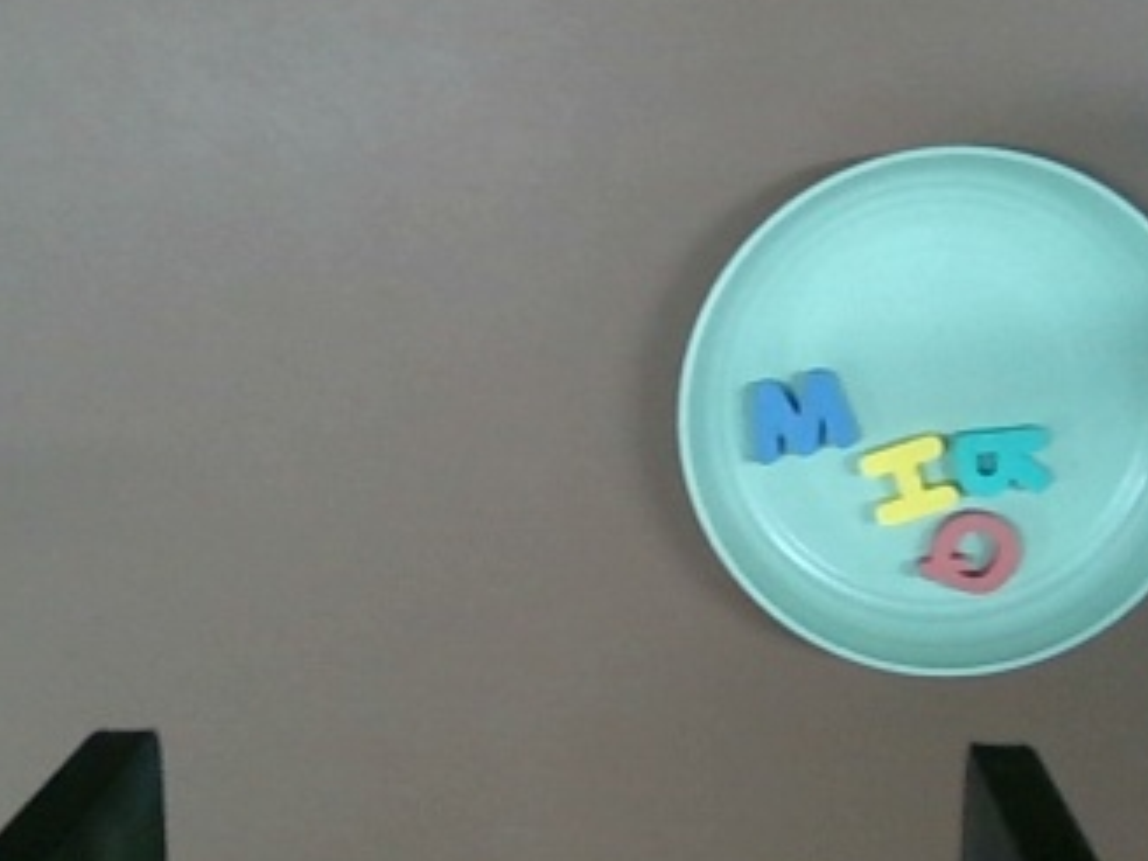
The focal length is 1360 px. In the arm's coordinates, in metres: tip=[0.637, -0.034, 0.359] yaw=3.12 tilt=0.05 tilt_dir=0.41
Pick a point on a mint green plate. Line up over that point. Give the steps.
Mint green plate: pixel (978, 285)
Where the gripper would land: (671, 355)
Offset right in the image ≈ 0.116 m
Offset up in the image ≈ 0.027 m
Image right, in the arm's axes = (cos(yaw), sin(yaw)) = (cos(3.12), sin(3.12)) = (-1.000, 0.022)
Image up, in the arm's axes = (-sin(yaw), cos(yaw)) = (-0.022, -1.000)
Move = offset right * image right + offset up * image up = 0.116 * (-1.000, 0.022) + 0.027 * (-0.022, -1.000) = (-0.117, -0.024) m
Goal = tip + move = (0.637, -0.034) + (-0.117, -0.024) = (0.520, -0.058) m
Distance to move = sqrt((-0.117)^2 + (-0.024)^2) = 0.119 m
Already lined up (within 0.02 m)? 0.119 >= 0.02, so no
